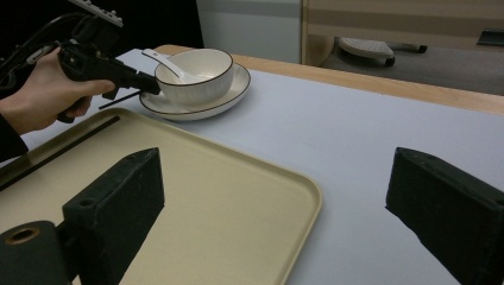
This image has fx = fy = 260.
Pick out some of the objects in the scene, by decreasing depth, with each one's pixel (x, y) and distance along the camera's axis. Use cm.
1. office chair: [367, 49]; 167.7 cm
2. white plate: [159, 105]; 41.4 cm
3. white bowl: [213, 65]; 41.0 cm
4. black chopstick: [113, 120]; 40.8 cm
5. white spoon: [186, 77]; 39.5 cm
6. beige tray: [228, 216]; 25.5 cm

